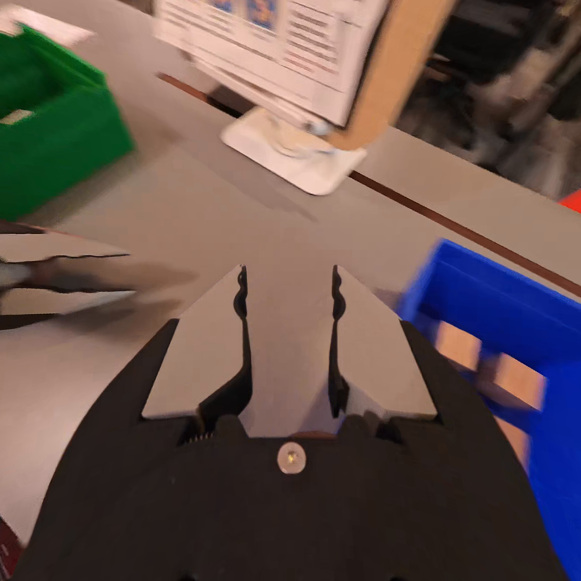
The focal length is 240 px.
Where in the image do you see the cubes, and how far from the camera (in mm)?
(515, 382), 256 mm

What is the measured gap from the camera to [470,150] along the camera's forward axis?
5.373ft

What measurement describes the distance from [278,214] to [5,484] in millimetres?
422

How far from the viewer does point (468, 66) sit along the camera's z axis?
1334mm

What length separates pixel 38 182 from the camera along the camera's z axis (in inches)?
13.43

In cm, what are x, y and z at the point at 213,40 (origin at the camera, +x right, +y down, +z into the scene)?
(-9.1, -29.8, 29.1)

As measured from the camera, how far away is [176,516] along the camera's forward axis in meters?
0.042

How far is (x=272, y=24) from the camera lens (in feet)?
0.830

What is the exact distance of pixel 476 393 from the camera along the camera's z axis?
0.067m

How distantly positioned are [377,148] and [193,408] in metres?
0.530

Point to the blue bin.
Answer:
[490, 283]

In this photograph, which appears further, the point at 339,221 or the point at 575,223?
the point at 575,223

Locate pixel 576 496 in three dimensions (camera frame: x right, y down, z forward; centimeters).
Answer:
(24.9, 17.9, 21.2)

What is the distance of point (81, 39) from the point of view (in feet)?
1.779

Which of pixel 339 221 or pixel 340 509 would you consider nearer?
pixel 340 509

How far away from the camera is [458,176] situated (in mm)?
442

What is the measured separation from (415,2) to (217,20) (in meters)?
0.218

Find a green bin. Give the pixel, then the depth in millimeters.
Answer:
[63, 135], 329 millimeters

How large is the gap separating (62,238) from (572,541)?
1.674 ft

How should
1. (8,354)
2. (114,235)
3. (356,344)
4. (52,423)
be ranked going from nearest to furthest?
(356,344) → (52,423) → (8,354) → (114,235)
